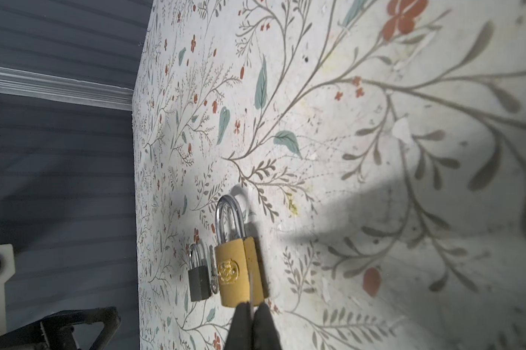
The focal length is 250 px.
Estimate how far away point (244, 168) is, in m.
0.186
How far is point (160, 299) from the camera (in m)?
0.416
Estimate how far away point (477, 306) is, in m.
0.072
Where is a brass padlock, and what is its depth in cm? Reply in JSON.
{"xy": [235, 253], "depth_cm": 16.4}
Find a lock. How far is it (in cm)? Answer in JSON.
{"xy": [198, 274], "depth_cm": 23.8}
